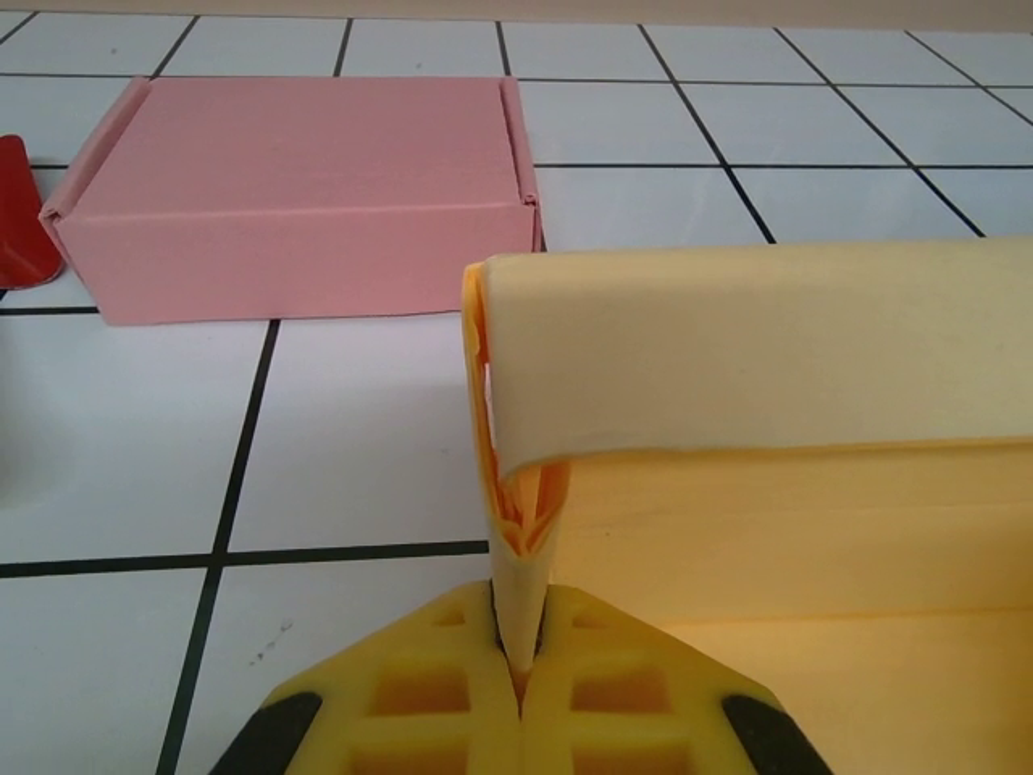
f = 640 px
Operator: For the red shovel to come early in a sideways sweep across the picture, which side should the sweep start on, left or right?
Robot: left
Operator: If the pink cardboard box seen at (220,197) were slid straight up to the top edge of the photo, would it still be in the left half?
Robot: yes
